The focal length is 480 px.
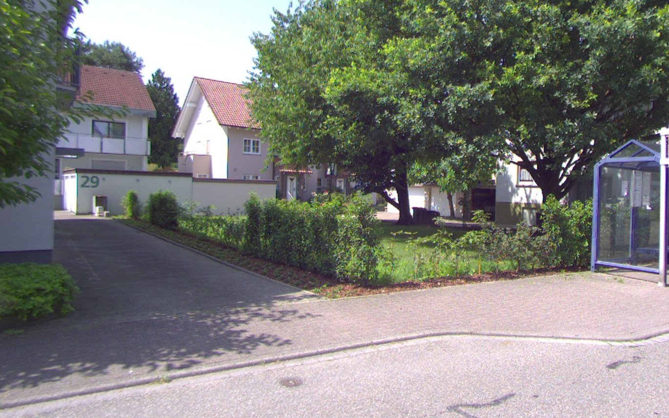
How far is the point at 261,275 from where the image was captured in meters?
8.27

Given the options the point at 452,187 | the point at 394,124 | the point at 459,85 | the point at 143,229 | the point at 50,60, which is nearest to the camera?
the point at 50,60

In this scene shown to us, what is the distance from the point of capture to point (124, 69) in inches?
1577

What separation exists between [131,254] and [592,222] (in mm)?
9597

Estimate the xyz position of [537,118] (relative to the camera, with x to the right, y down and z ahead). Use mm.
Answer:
(5010, -2146, 11328)

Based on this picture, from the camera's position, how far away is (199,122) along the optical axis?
4305 centimetres

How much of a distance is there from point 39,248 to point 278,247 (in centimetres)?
395

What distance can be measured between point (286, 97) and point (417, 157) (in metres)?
4.83

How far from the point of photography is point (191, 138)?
44.9m

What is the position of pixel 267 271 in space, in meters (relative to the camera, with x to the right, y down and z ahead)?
(-1.16, 1.05, 8.72)

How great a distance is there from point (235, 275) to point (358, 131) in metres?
9.64

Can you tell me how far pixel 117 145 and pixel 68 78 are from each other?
80.7ft

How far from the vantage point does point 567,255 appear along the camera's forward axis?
9559mm

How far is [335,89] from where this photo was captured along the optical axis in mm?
14726

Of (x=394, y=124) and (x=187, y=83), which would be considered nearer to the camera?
(x=394, y=124)

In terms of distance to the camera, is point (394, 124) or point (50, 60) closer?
point (50, 60)

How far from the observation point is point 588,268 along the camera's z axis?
9216mm

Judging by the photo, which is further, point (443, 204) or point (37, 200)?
point (443, 204)

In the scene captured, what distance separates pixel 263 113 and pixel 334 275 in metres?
11.7

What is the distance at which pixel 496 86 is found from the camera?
440 inches

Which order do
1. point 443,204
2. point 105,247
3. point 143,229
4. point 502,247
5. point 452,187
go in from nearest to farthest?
point 502,247
point 105,247
point 143,229
point 452,187
point 443,204

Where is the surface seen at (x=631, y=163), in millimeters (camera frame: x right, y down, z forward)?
(6396, -927, 9710)

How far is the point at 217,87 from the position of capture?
41.4 metres
